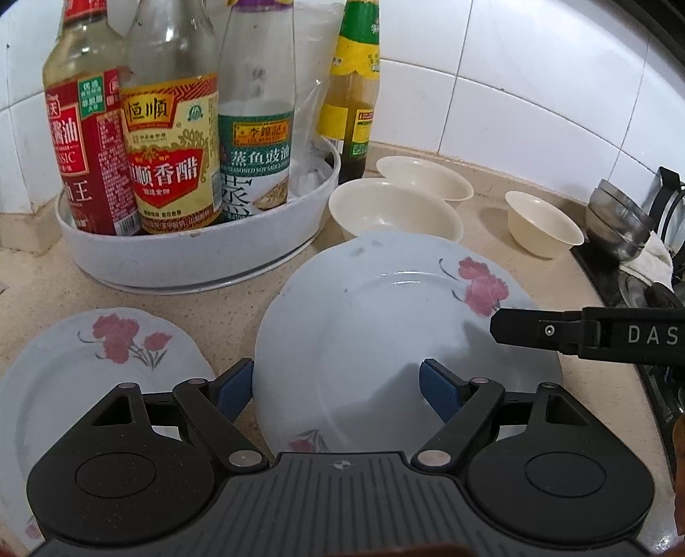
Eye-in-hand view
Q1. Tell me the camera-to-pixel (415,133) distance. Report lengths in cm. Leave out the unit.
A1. 40.5

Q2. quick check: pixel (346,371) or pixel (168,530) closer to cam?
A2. pixel (168,530)

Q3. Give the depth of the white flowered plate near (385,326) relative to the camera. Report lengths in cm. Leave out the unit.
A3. 16.4

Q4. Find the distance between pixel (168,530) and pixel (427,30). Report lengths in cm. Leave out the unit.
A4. 48.1

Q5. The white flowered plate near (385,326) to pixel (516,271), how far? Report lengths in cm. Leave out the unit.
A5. 21.9

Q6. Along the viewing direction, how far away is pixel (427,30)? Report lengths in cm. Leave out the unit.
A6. 30.2

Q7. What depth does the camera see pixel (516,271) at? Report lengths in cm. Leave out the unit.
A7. 30.4

